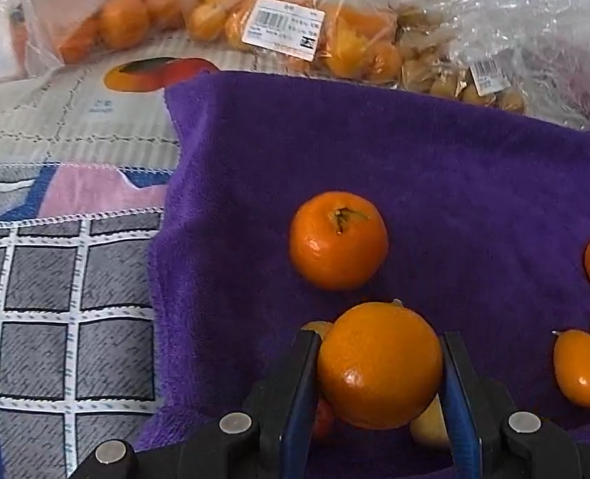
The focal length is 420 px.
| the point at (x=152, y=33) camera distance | 0.286 m |
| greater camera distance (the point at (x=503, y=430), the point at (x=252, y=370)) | the point at (x=252, y=370) |
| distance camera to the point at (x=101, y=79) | 0.249 m |
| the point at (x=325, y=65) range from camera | 0.273 m |
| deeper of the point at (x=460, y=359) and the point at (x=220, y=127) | the point at (x=220, y=127) |
